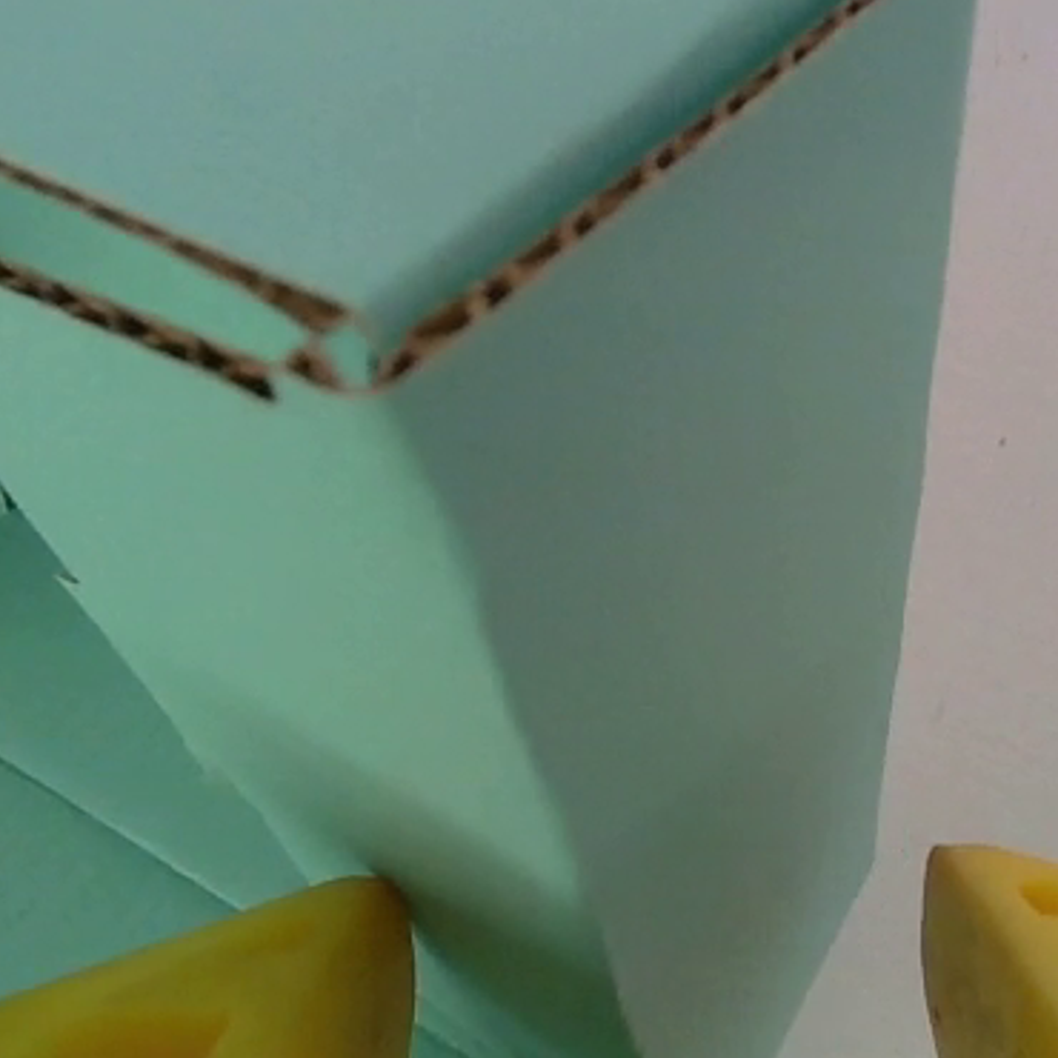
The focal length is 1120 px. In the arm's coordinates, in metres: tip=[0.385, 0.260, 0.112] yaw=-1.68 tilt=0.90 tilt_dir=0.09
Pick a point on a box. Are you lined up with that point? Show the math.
Box: pixel (659, 544)
Going straight down, the gripper lands at: (646, 908)
Offset right in the image ~ 0.010 m
Offset up in the image ~ 0.017 m
Image right, in the arm's axes = (cos(yaw), sin(yaw)) = (cos(-1.68), sin(-1.68)) = (-0.109, -0.994)
Image up, in the arm's axes = (-sin(yaw), cos(yaw)) = (0.994, -0.109)
Move = offset right * image right + offset up * image up = 0.010 * (-0.109, -0.994) + 0.017 * (0.994, -0.109) = (0.016, -0.012) m
New position = tip + move = (0.385, 0.260) + (0.016, -0.012) = (0.401, 0.248) m
Distance to move = sqrt(0.016**2 + (-0.012)**2) = 0.02000 m
Lined up (within 0.02 m)? 0.02000 >= 0.02, so no
